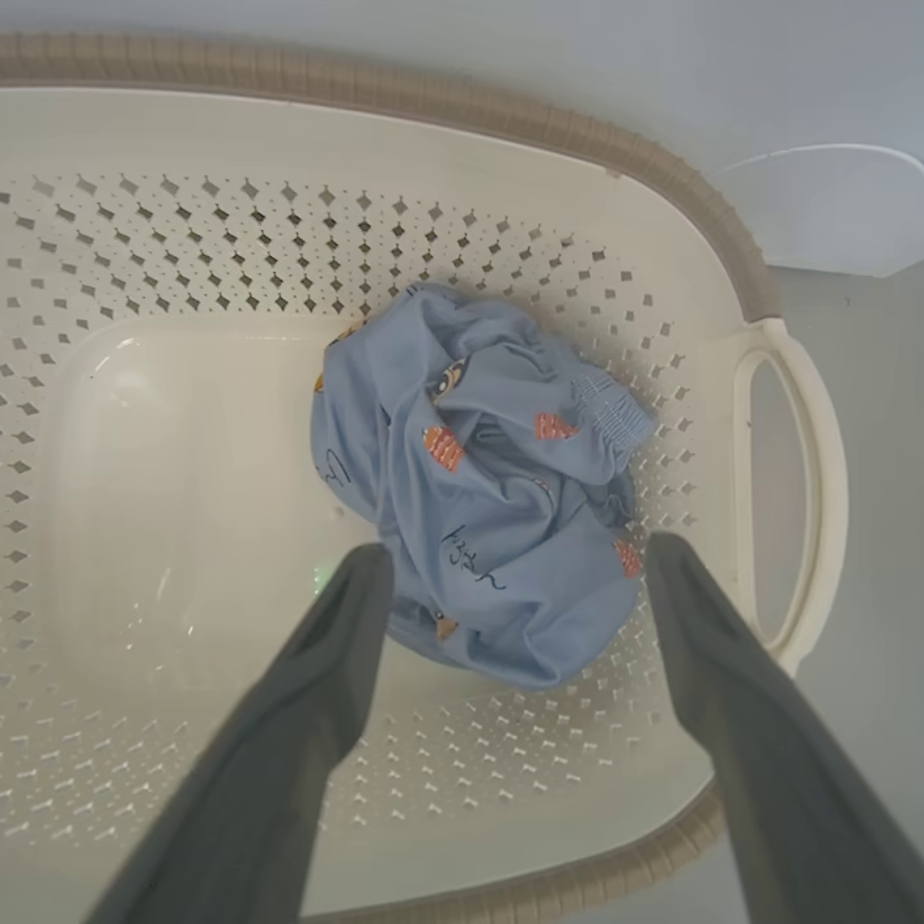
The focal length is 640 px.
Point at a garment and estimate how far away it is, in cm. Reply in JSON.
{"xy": [477, 431], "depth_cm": 24.6}
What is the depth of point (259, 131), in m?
0.188
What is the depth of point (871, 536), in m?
0.382
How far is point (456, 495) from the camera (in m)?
0.242
